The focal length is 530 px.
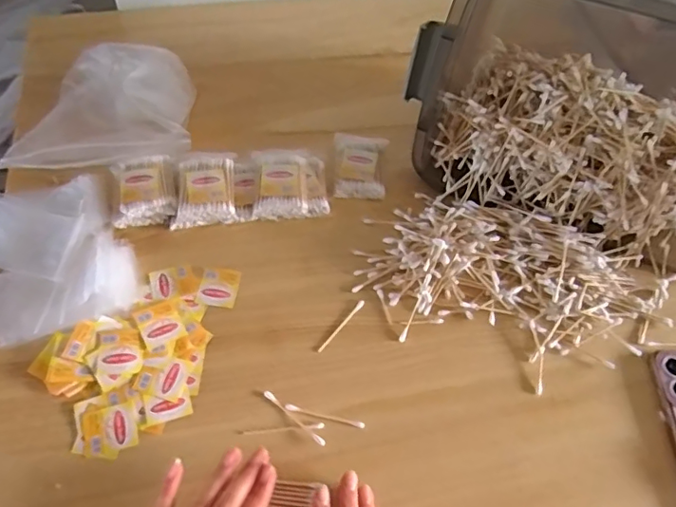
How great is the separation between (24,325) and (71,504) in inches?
6.64

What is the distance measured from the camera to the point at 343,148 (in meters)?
0.631

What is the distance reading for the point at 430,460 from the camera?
46.5 centimetres

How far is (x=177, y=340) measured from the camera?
0.503 meters

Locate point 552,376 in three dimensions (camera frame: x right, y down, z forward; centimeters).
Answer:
(20.6, 11.8, 51.1)

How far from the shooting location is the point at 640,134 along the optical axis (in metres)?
0.539

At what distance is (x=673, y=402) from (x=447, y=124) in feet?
1.209

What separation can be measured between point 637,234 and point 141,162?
1.771 feet

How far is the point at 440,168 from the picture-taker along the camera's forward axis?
61.1cm

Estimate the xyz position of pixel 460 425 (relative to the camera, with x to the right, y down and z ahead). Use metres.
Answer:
(0.111, 0.156, 0.481)

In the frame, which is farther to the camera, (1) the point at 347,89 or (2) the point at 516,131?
(1) the point at 347,89

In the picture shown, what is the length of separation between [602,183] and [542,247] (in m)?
0.089

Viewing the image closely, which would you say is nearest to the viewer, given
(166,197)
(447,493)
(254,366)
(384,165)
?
(447,493)

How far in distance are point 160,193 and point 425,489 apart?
1.271 ft

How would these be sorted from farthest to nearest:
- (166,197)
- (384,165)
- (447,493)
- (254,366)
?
(384,165), (166,197), (254,366), (447,493)

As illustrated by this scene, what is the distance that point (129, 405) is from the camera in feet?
1.550

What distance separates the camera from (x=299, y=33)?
2.497 ft

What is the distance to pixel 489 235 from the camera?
0.557 metres

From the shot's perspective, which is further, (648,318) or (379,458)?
(648,318)

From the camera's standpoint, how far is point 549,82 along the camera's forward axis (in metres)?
0.564

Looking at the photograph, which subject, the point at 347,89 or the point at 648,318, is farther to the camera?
the point at 347,89

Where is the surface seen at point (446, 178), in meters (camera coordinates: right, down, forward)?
(0.125, -0.086, 0.609)

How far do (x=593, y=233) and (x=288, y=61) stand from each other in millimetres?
444
